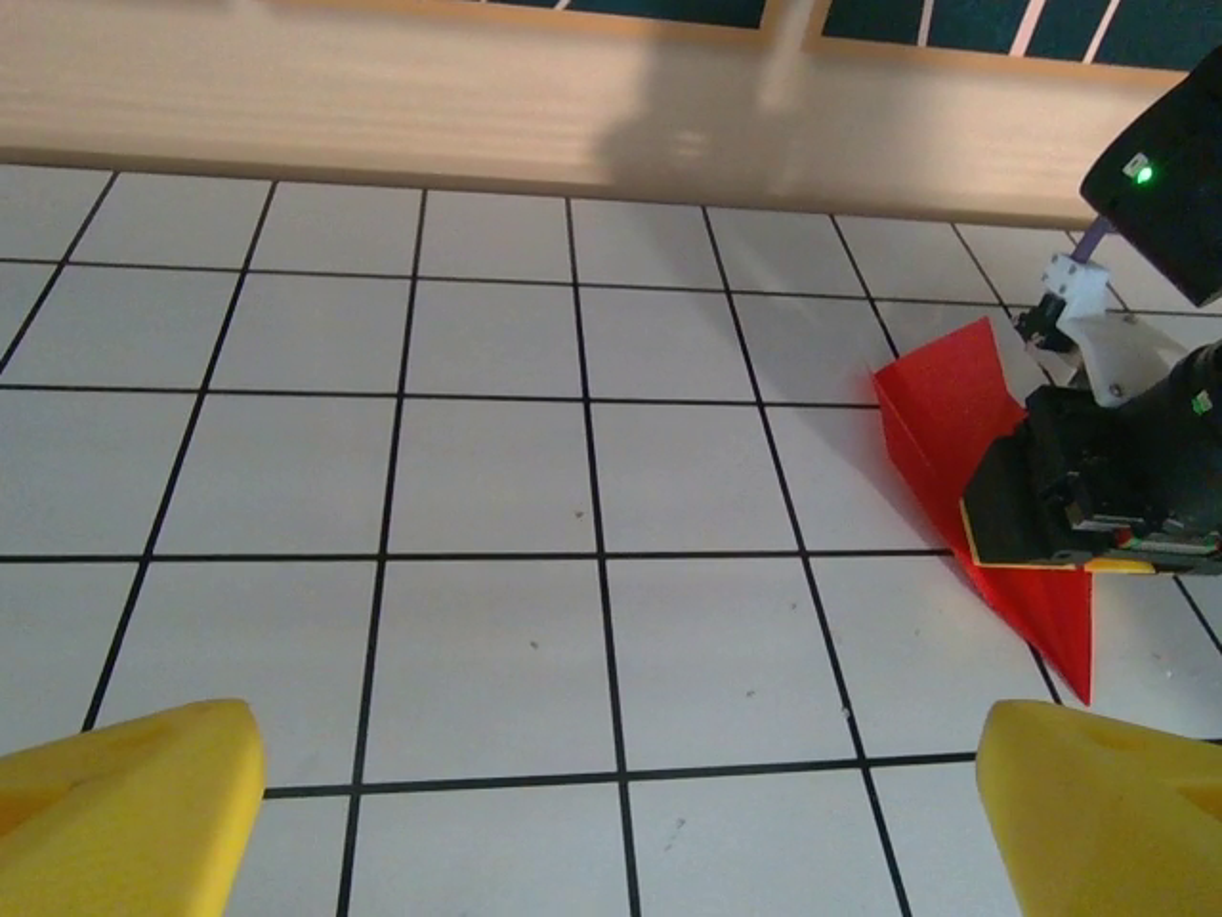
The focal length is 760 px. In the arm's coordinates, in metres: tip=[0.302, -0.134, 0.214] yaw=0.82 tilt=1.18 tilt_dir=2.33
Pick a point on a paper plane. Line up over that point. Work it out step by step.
Paper plane: at (946, 411)
Spot straight below the gripper: below the image
Error right in the image ≈ 0.208 m
Error up in the image ≈ 0.255 m
Image right, in the arm's axes = (cos(yaw), sin(yaw)) = (cos(0.82), sin(0.82)) = (0.682, 0.731)
Image up, in the arm's axes = (-sin(yaw), cos(yaw)) = (-0.731, 0.682)
Move = error right × image right + error up × image up = 0.208 × (0.682, 0.731) + 0.255 × (-0.731, 0.682) = (-0.045, 0.326) m
New position = tip + move = (0.302, -0.134) + (-0.045, 0.326) = (0.257, 0.192) m
Distance to move = √((-0.045)² + 0.326²) = 0.329 m
Already lined up (within 0.02 m)? 0.329 ≥ 0.02, so no
